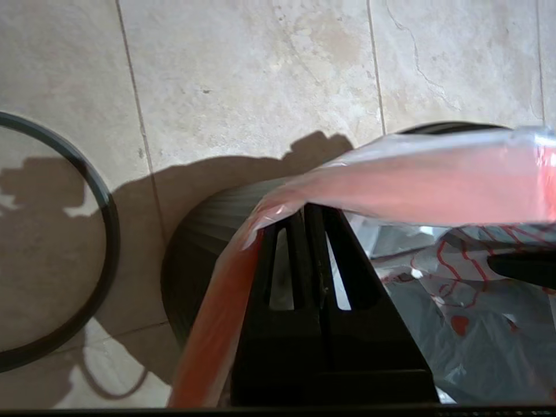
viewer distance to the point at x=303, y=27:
47.0 cm
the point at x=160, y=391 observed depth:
42.5 cm
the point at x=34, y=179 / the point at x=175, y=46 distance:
20.4 cm
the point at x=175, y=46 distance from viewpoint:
41.7 cm
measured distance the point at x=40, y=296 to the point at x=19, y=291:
2.0 cm
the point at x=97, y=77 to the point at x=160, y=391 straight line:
35.2 cm
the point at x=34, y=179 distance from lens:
37.2 cm
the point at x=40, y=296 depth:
37.7 cm
